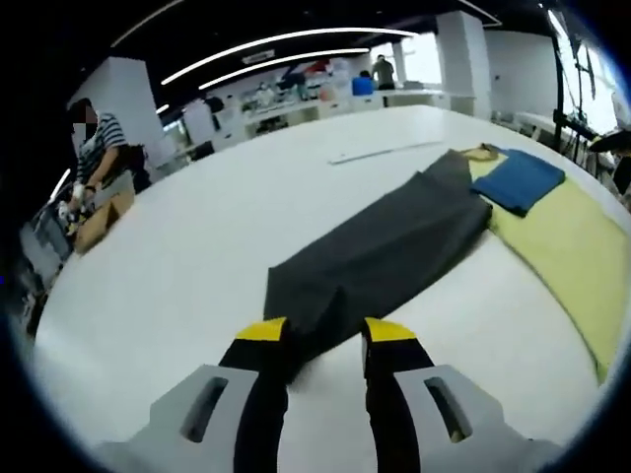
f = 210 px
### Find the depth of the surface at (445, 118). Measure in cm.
60.7 centimetres

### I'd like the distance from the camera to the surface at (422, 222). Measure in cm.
20.1 centimetres

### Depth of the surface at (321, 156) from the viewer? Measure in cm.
42.4 centimetres

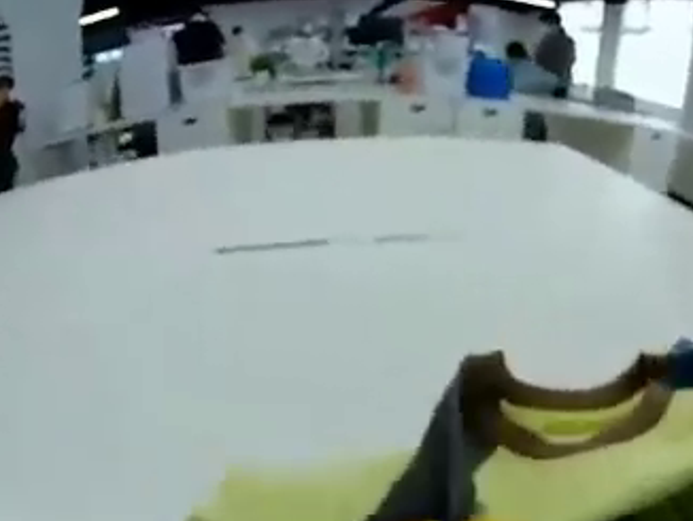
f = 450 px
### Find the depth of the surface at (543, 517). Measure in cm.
15.4 centimetres

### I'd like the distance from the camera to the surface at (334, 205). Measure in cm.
58.9 centimetres

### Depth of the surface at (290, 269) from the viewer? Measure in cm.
42.9 centimetres

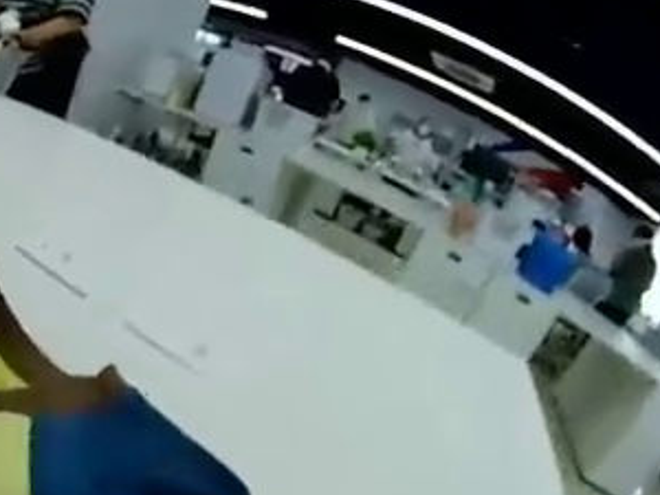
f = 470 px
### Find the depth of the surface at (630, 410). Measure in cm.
216.6 centimetres

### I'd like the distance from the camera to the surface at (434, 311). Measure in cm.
96.9 centimetres

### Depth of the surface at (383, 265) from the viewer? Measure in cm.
424.3 centimetres

